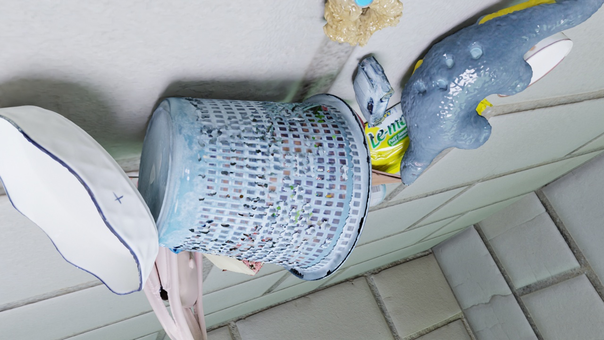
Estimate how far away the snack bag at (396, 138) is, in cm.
73.7
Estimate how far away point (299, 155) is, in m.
0.60
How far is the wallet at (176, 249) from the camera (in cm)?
64.3
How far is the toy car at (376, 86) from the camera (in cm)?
56.5
